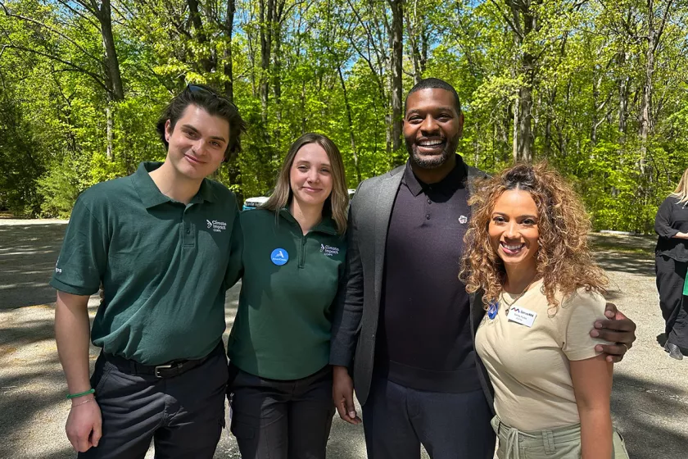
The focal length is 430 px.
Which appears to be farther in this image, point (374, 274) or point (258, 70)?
point (258, 70)

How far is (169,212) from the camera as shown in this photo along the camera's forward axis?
77.5 inches

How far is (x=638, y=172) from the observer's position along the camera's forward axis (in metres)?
12.7

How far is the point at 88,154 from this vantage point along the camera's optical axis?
68.9 feet

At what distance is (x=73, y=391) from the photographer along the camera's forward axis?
184cm

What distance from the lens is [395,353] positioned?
2186 mm

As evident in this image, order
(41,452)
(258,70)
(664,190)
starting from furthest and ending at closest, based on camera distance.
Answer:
(258,70) > (664,190) > (41,452)

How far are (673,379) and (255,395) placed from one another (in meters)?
4.62

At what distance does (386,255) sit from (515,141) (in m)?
18.2

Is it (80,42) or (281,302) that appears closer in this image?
(281,302)

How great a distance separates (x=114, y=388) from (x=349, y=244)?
1280mm

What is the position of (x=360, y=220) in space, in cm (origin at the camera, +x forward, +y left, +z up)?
(229, -9, 5)

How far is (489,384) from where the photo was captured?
2.00 m

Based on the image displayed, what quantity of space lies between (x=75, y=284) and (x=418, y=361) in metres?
1.57

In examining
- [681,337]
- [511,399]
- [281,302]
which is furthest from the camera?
[681,337]

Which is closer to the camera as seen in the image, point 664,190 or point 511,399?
point 511,399

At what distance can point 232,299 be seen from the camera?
727 cm

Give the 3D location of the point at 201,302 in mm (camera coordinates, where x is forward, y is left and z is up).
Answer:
(1967, 651, -334)

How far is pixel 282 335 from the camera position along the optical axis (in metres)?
2.12

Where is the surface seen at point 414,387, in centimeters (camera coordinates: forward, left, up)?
(212, -35, -77)

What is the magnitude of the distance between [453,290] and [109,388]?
5.27 feet

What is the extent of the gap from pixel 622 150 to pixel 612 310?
14.4 metres

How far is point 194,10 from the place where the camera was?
43.5ft
